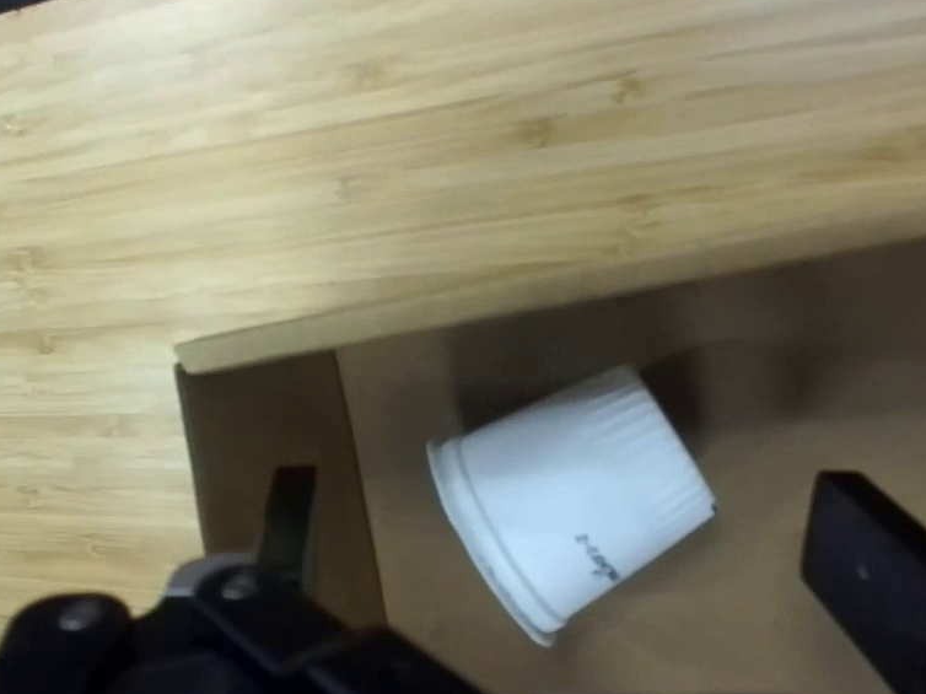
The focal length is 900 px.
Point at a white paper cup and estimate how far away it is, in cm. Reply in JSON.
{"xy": [572, 485], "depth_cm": 17.9}
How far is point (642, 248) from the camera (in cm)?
20.6
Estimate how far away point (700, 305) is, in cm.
20.4
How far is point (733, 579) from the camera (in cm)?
20.9
